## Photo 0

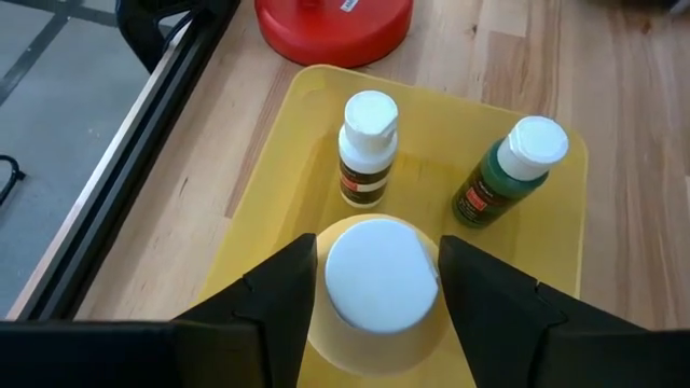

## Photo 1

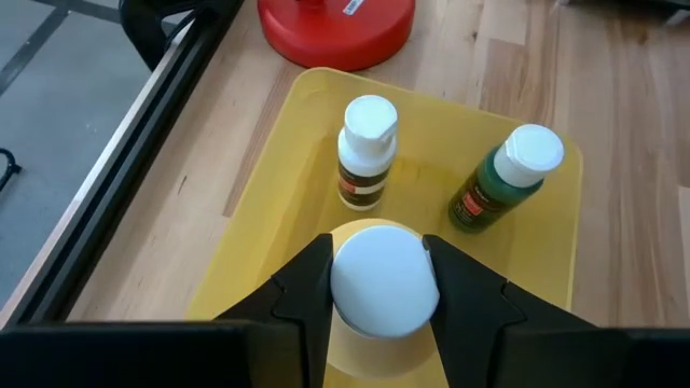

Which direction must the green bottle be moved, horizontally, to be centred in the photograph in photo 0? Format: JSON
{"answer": "left"}
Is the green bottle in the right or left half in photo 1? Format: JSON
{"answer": "right"}
